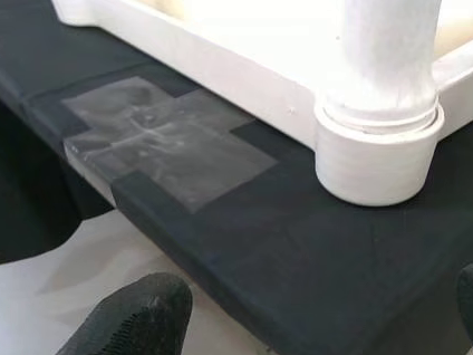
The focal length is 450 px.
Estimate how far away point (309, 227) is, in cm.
20.6
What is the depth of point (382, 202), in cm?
21.3
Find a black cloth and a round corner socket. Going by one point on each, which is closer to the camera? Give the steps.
Black cloth: at (337, 282), depth ~ 18.3 cm
Round corner socket: at (369, 170), depth ~ 20.4 cm
Depths: 18.3 < 20.4
Closer: black cloth
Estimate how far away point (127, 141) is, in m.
0.262
